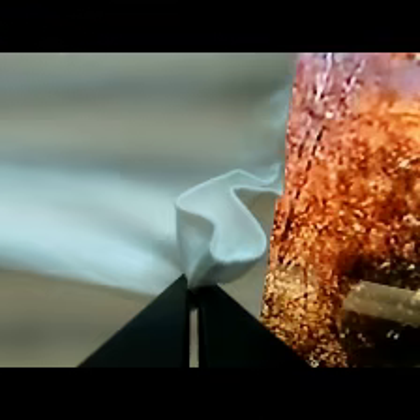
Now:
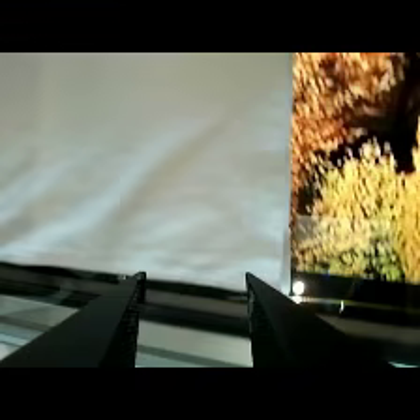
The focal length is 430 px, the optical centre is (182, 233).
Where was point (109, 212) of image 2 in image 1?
out of view
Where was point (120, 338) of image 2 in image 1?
on the gripper
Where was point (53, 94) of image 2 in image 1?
out of view
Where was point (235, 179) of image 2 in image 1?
out of view
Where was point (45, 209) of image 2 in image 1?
out of view
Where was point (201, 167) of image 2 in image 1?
out of view
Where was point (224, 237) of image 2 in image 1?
out of view
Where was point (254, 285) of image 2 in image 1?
on the gripper
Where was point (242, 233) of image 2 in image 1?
out of view
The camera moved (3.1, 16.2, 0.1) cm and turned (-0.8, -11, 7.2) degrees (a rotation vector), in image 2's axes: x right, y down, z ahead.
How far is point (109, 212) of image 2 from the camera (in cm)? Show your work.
Match in image 1: out of view, so can't triangulate
Depth by eye ≈ 32.0 cm
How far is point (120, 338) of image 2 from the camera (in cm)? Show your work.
Match in image 1: it moves with the camera, so can't triangulate
Depth by eye ≈ 13.2 cm
